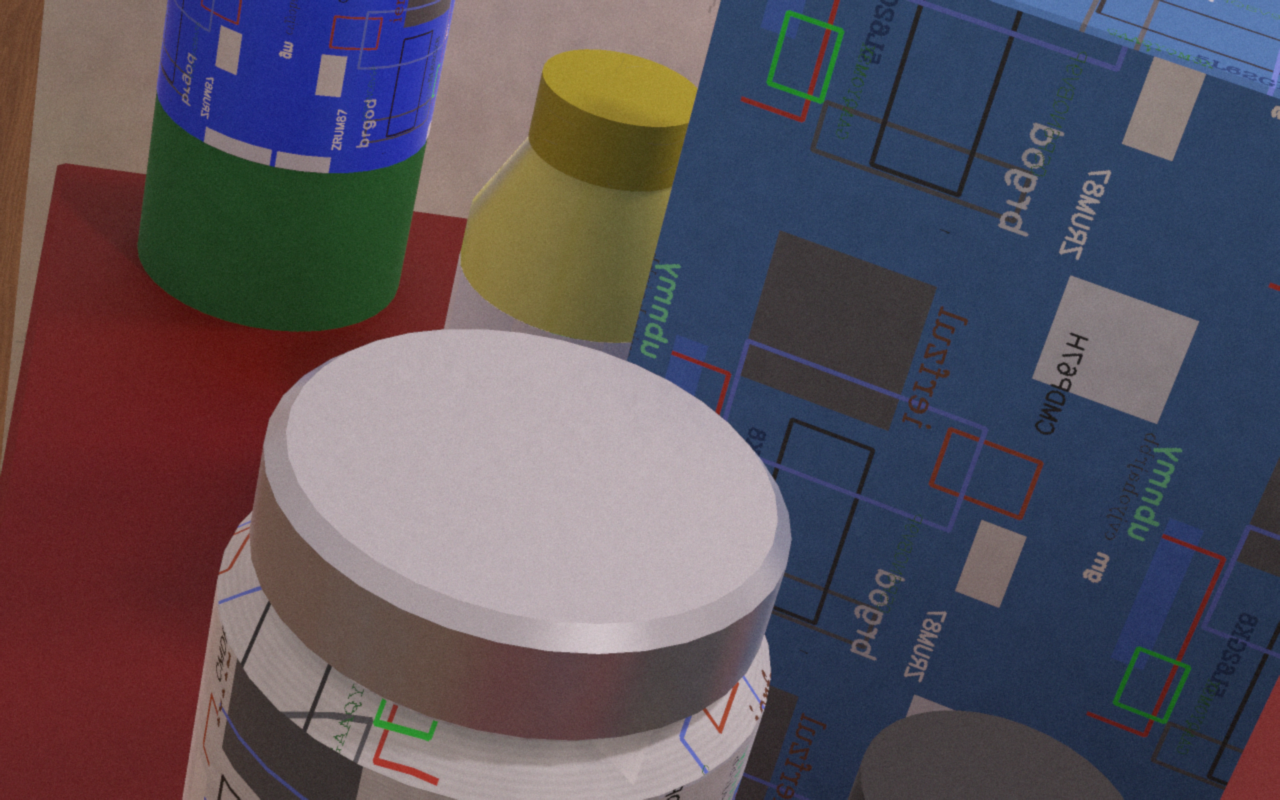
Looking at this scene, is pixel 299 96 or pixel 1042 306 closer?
pixel 1042 306

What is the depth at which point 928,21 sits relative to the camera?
29.6 cm

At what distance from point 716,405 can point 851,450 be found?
0.02 meters

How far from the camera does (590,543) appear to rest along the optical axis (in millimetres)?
231

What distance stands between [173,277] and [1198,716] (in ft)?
0.87

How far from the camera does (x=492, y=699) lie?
22.1 centimetres

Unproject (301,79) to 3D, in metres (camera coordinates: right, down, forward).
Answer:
(-0.070, -0.066, 0.476)

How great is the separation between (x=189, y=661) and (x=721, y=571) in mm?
202

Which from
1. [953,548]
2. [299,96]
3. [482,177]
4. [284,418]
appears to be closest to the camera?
[284,418]

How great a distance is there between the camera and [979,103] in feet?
0.98

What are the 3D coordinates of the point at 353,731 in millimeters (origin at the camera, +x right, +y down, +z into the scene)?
(-28, 33, 227)

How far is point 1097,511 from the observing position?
1.051ft

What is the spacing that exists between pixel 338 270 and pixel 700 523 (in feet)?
0.92

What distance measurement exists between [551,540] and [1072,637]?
125 millimetres

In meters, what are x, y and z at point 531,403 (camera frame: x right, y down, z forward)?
(-0.012, 0.000, 0.250)

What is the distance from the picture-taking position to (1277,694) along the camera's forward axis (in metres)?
0.48

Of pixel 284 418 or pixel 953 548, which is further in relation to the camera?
pixel 953 548

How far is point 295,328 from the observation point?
0.51m

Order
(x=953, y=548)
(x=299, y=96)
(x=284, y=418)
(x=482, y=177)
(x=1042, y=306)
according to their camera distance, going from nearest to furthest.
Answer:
(x=284, y=418)
(x=1042, y=306)
(x=953, y=548)
(x=299, y=96)
(x=482, y=177)

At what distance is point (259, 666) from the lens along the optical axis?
23.3cm

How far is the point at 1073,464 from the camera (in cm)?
31.8

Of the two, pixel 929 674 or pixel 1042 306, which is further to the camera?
pixel 929 674

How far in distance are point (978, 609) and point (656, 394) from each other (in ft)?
0.31
